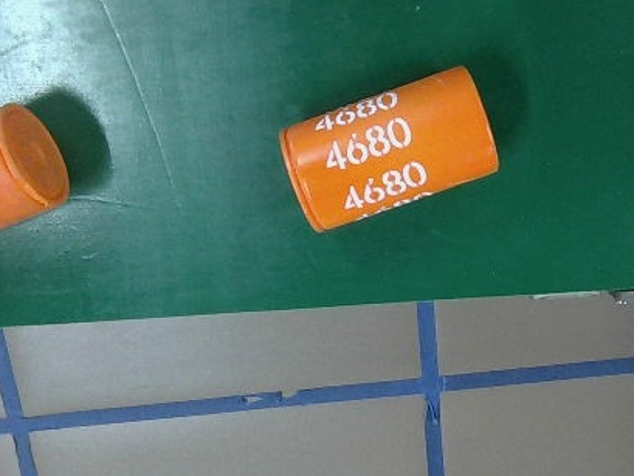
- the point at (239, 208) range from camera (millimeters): 331
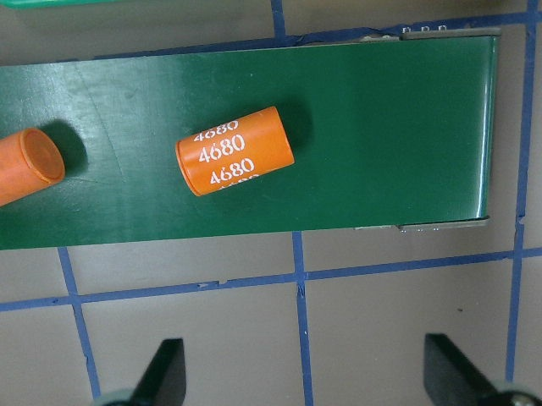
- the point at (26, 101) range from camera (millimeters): 312
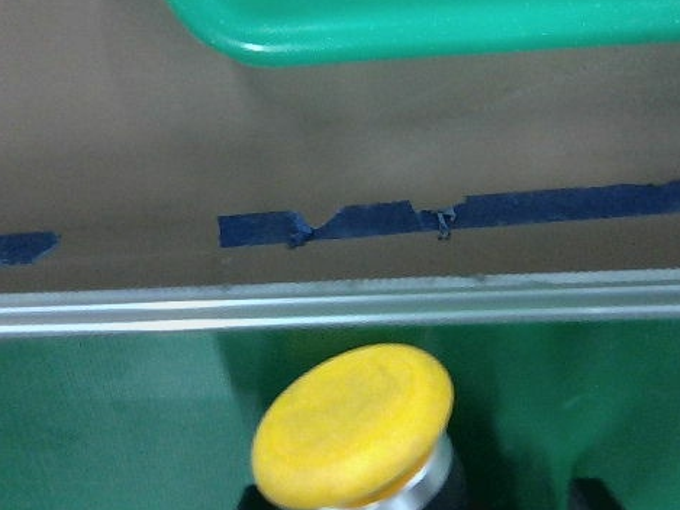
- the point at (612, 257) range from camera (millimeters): 199
